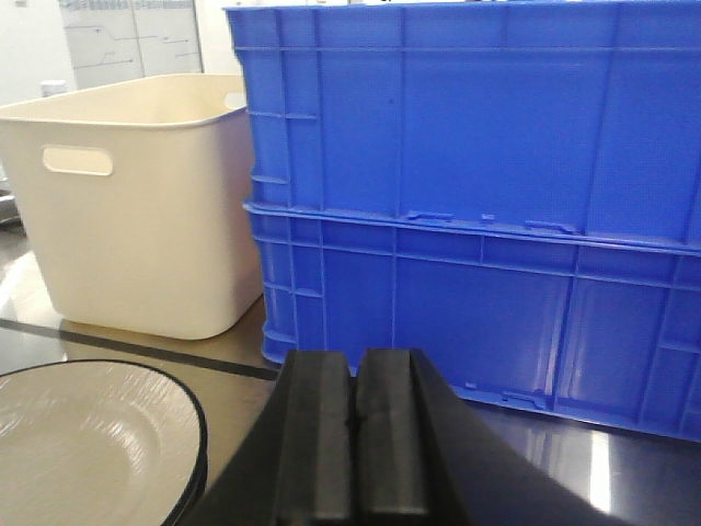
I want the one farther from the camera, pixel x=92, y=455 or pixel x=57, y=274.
pixel x=57, y=274
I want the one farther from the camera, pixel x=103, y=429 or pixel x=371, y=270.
pixel x=371, y=270
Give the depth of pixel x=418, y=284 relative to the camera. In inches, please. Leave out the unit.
17.6
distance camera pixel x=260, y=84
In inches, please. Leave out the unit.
16.6
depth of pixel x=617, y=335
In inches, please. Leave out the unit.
16.1
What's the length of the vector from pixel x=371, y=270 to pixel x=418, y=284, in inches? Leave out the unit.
1.6
